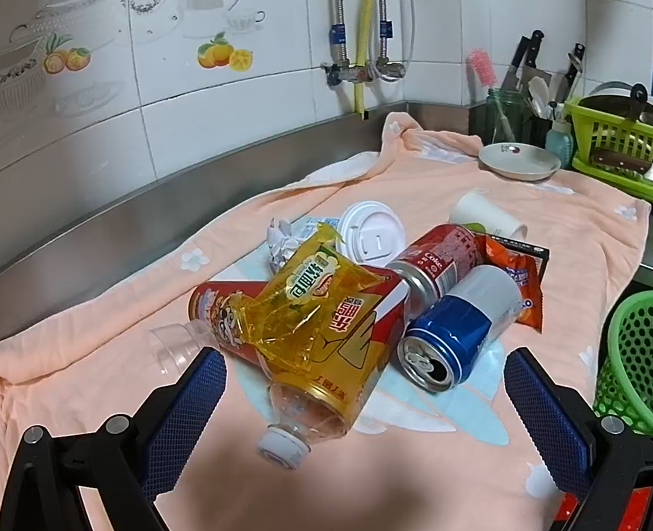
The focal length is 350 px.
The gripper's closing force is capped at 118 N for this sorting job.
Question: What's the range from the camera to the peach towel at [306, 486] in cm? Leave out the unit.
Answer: 20.7

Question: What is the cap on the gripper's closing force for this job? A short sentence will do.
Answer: The closing force is capped at 118 N.

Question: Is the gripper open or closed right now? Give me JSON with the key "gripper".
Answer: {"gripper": "open"}

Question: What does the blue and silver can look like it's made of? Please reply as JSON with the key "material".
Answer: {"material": "metal"}

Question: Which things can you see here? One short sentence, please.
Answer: I can see two drink cans, a plastic bottle, a yellow wrapper, a white cup lid, a paper cup, a small plate, knives, green baskets and a peach towel.

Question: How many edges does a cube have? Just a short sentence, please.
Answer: A cube has 12 edges.

